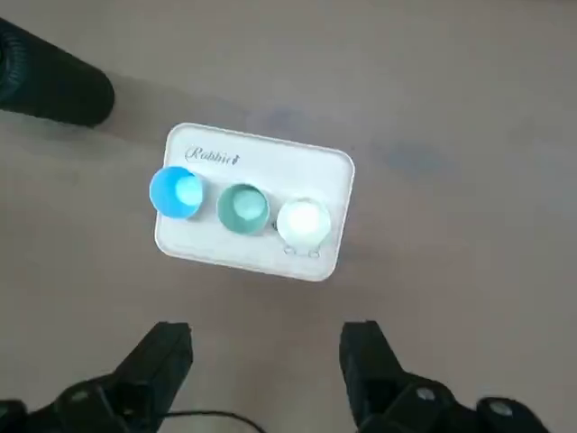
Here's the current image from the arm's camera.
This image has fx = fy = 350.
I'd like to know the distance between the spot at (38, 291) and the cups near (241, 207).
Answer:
Approximately 391mm.
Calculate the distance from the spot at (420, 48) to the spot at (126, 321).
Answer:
Just about 673mm.
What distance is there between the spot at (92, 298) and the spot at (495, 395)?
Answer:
Roughly 748mm.
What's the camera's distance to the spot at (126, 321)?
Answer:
Roughly 610mm.
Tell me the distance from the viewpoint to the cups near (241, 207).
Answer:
Estimated at 556mm.
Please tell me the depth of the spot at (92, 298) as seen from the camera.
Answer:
Estimated at 604mm.
